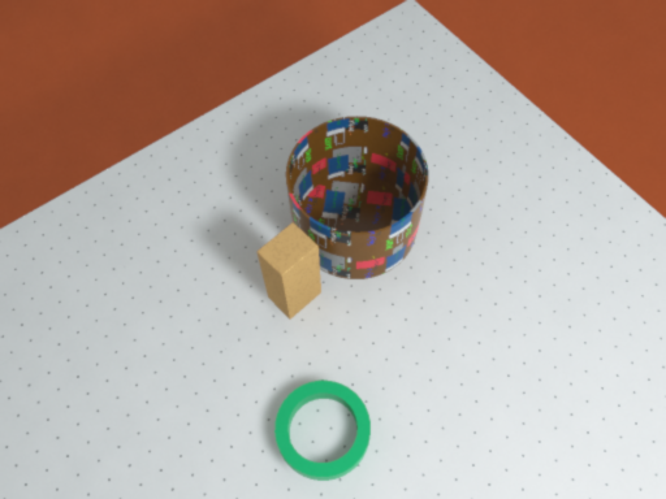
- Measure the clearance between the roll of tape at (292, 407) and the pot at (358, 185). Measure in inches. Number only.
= 5.5
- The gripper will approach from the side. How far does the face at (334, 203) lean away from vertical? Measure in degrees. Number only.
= 90
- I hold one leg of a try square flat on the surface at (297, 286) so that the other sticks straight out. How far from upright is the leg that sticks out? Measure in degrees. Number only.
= 90
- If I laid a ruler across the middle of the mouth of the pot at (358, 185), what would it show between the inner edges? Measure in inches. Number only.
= 6.3
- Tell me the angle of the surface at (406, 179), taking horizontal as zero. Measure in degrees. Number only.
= 89
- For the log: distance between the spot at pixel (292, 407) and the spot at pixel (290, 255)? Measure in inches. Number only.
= 6.7
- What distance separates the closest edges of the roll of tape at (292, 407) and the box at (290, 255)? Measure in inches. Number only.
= 3.5
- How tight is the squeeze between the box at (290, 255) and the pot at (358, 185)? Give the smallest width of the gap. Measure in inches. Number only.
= 0.7
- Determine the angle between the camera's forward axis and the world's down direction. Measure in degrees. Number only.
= 28
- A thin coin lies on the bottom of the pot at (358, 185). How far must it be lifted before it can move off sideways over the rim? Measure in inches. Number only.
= 4.6
